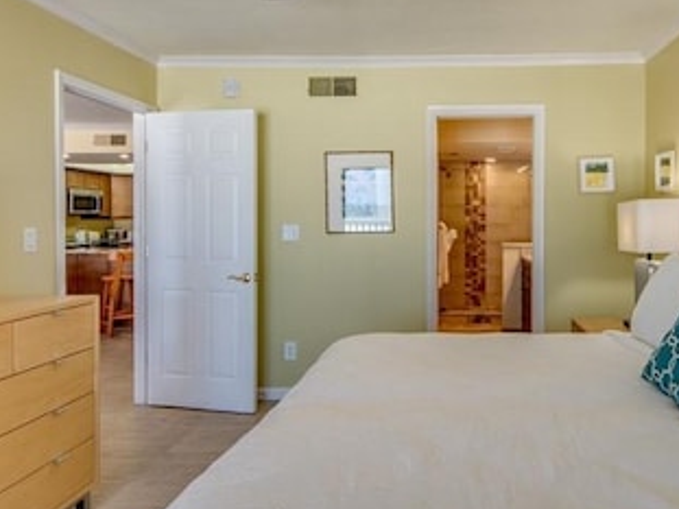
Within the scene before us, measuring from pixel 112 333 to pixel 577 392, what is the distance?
5.87 metres

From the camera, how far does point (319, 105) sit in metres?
3.75

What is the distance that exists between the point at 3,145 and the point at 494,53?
9.10 ft

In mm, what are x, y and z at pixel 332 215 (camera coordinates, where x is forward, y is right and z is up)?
(3787, 13, 289)

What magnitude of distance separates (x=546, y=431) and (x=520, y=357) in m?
0.70

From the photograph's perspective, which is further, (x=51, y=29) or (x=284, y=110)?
(x=284, y=110)

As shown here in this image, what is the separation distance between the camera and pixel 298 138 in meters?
3.80

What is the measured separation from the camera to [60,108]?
3069 millimetres

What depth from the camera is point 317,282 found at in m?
3.85

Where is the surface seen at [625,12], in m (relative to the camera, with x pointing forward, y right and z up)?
(2.50, 1.58, 1.33)

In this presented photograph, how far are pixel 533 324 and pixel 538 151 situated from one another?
4.06ft

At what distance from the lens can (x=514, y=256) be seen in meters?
5.88

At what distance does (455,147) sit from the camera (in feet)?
19.3

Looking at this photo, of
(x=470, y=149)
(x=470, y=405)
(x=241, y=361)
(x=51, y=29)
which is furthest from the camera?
(x=470, y=149)

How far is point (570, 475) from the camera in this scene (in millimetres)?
1059

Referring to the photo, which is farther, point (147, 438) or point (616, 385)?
point (147, 438)

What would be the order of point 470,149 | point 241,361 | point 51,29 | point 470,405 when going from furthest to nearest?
1. point 470,149
2. point 241,361
3. point 51,29
4. point 470,405

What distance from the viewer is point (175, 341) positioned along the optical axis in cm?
384

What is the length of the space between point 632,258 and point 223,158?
2907mm

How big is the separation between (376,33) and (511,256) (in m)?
3.62

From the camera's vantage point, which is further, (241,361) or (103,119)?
(103,119)

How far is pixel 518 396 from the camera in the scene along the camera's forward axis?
1.54 metres

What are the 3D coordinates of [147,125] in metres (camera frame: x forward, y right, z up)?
(3.80, -1.21, 0.88)
